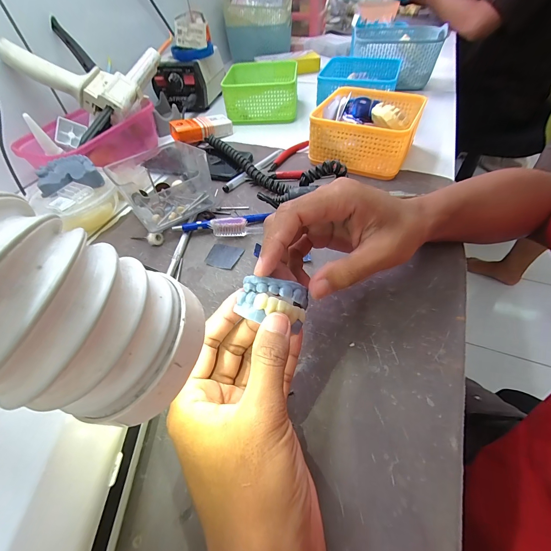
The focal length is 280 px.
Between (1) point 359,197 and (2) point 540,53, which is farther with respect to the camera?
(2) point 540,53

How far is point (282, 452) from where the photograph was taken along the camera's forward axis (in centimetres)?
12.2

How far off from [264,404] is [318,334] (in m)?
0.11

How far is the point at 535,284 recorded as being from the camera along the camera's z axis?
1092mm

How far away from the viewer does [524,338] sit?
3.758ft

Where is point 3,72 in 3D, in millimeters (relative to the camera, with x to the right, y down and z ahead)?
(-351, -261, 357)

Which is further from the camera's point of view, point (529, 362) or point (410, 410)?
point (529, 362)

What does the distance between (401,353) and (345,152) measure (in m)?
0.27

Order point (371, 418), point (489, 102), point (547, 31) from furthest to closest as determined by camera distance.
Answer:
point (489, 102)
point (547, 31)
point (371, 418)

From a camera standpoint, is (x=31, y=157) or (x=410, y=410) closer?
(x=410, y=410)

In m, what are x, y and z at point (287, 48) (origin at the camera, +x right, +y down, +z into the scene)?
(0.032, -0.590, 0.721)

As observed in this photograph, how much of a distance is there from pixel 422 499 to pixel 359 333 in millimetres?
110

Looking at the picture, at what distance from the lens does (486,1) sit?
731 mm

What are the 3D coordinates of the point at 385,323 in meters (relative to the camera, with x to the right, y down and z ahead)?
(0.095, 0.041, 0.238)

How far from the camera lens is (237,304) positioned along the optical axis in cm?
17.4

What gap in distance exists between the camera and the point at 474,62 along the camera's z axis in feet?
2.81

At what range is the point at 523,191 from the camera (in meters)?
0.28

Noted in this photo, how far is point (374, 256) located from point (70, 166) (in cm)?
36.7

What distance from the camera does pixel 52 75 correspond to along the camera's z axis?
1.187ft

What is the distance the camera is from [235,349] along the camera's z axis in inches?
7.30

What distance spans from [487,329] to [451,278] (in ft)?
3.99

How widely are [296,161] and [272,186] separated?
0.09 metres

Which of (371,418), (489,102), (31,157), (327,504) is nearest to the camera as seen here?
(327,504)
